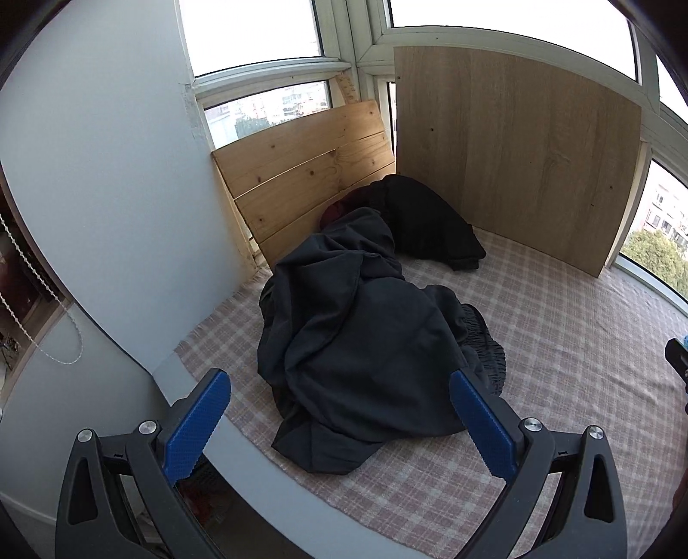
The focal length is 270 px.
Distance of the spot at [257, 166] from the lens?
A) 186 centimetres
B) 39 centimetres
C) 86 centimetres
B
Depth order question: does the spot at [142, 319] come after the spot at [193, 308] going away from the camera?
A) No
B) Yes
A
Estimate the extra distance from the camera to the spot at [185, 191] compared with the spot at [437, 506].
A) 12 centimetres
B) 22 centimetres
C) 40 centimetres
A
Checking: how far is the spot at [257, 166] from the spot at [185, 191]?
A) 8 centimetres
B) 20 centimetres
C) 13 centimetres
C
